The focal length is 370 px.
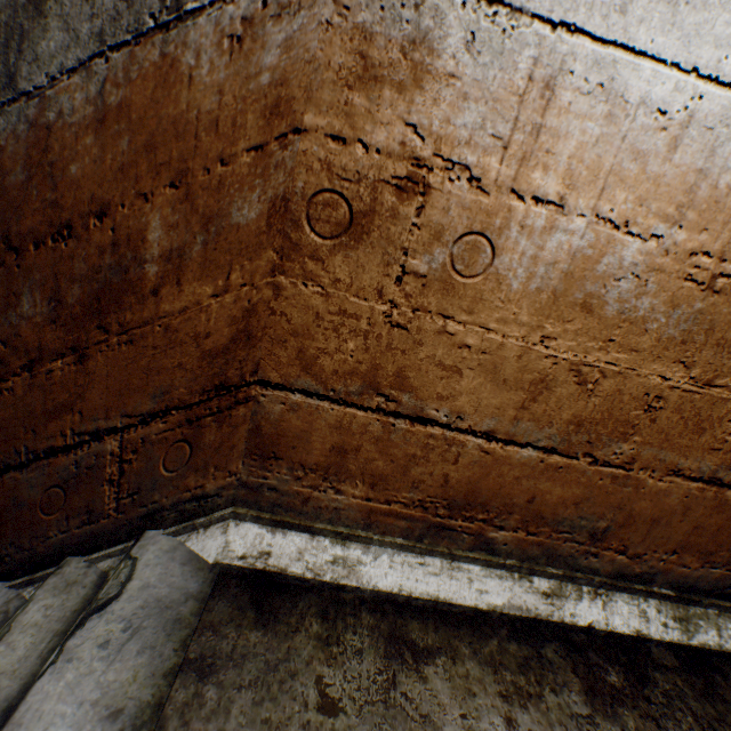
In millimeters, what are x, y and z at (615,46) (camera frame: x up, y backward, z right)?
(699, -800, 546)

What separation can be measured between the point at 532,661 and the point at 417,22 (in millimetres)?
1744

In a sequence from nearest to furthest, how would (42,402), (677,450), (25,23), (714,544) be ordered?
(25,23) → (42,402) → (677,450) → (714,544)

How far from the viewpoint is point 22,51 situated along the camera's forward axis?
78cm

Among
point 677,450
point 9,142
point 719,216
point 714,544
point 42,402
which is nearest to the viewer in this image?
point 9,142

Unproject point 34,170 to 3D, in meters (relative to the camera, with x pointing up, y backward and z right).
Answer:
(0.46, -0.86, -0.77)

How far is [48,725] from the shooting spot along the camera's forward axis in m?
0.73

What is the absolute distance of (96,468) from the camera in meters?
1.13

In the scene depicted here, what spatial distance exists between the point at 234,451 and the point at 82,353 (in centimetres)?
49

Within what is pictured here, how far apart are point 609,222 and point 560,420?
1.84 ft

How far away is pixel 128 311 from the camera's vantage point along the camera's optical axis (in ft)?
3.18

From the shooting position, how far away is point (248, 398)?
3.48ft

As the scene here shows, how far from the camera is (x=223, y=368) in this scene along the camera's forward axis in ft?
3.37

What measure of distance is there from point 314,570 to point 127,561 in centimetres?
56

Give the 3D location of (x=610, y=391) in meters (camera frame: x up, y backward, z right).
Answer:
(-0.08, -1.08, 0.72)

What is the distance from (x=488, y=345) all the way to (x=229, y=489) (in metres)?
0.91

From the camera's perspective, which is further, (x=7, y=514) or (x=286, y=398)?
(x=7, y=514)

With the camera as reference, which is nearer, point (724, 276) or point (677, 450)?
point (724, 276)

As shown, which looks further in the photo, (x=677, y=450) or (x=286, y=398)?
(x=677, y=450)

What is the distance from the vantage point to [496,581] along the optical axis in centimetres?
126

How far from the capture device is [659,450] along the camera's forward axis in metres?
1.15

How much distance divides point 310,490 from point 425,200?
2.99 ft

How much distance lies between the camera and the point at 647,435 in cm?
113
